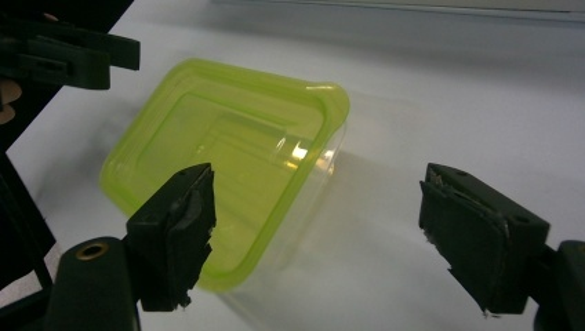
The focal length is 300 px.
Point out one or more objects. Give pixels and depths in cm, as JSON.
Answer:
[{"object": "lid", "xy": [228, 159], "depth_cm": 22.1}]

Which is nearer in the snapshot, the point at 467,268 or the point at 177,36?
the point at 467,268

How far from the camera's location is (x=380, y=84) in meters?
0.20

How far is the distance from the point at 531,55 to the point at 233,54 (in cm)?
22.6

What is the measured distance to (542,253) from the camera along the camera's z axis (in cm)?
6.3

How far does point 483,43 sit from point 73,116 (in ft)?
1.43

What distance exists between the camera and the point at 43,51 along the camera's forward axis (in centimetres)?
18.6

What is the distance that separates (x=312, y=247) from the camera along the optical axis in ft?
0.56

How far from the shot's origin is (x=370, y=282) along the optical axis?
14.9cm

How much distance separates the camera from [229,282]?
0.17m

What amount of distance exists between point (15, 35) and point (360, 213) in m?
0.25

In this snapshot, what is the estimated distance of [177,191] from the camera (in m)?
0.08

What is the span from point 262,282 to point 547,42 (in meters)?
0.20

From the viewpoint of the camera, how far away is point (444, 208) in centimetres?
8.4

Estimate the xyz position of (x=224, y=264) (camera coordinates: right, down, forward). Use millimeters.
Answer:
(-43, 63, 189)

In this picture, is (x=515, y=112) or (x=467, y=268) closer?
(x=467, y=268)

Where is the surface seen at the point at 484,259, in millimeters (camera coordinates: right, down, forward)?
(44, 22, 69)

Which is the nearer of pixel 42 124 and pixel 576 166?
pixel 576 166
